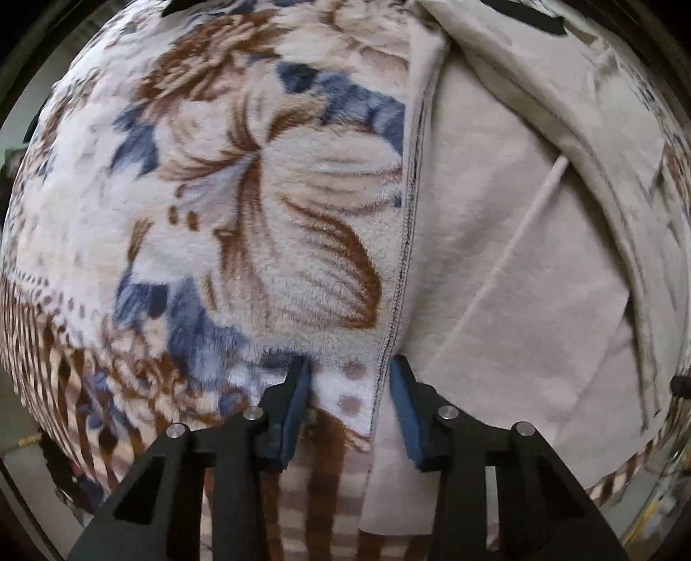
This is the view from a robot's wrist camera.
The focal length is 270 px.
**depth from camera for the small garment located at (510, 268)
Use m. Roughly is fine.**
0.12 metres

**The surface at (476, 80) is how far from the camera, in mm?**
122 millimetres

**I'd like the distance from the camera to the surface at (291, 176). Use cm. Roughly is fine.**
13 centimetres

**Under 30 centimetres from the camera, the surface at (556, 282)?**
yes

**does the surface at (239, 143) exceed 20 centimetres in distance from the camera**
no

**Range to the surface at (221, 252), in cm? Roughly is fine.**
13 centimetres

